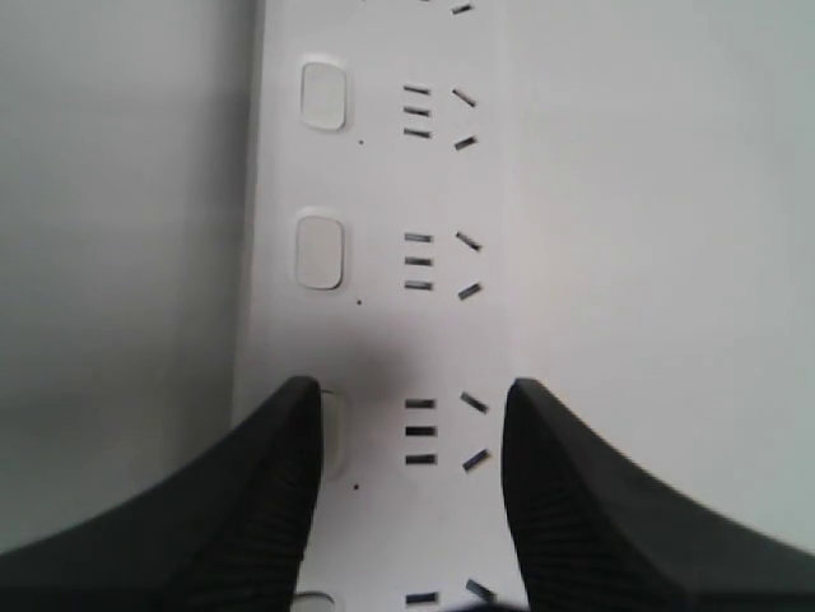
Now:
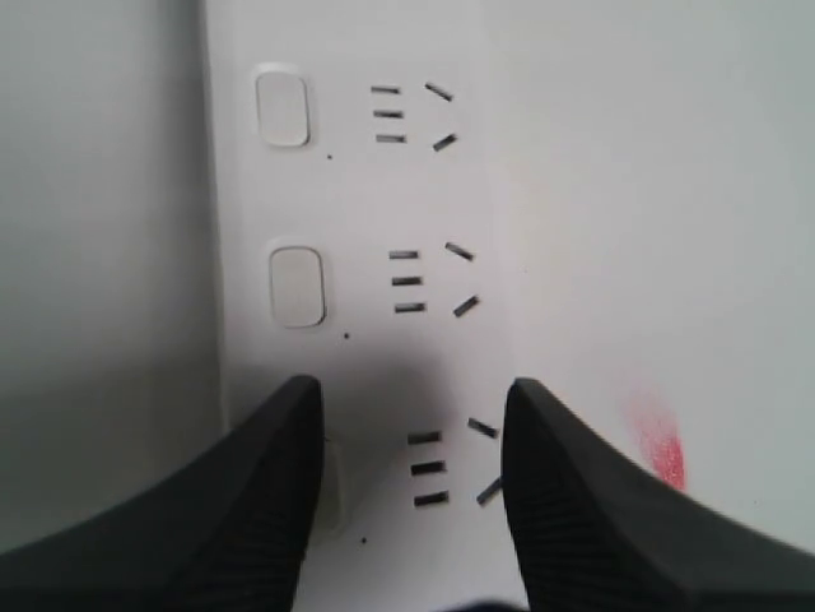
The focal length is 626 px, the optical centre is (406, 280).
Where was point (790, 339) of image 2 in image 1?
[786, 488]
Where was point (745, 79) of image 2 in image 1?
[760, 223]
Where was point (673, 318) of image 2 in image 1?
[673, 460]
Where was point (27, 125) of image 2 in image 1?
[70, 233]
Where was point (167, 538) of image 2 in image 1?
on the gripper
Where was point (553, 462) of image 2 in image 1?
on the gripper
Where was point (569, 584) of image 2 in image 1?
on the gripper
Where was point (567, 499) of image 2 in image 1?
on the gripper
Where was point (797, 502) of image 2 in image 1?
out of view
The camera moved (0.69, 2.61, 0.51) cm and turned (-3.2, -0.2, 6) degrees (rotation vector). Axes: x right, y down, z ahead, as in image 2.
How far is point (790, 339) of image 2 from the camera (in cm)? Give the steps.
Match in image 1: (786, 488)
Lens distortion: small
Without the rotation = (786, 488) rotated by (3.2, 0.2, -6) degrees = (801, 410)
Disparity in y = 410 - 339 = 71 px
Pixels from centre = 410 - 280 = 130 px
Depth = (focal length * move down - pixels from centre * move ahead) / disparity = (626 * 2.61 - 130 * 0.51) / 71 = (1633.86 - 66.3) / 71 = 1567.56 / 71 = 22.1 cm
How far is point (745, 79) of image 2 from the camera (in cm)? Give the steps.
Match in image 1: (760, 223)
Lens distortion: small
Without the rotation = (760, 223) rotated by (3.2, 0.2, -6) degrees = (756, 150)
Disparity in y = 150 - 79 = 71 px
Pixels from centre = 150 - 280 = -130 px
Depth = (focal length * move down - pixels from centre * move ahead) / disparity = (626 * 2.61 - (-130) * 0.51) / 71 = (1633.86 - (-66.3)) / 71 = 1700.16 / 71 = 23.9 cm
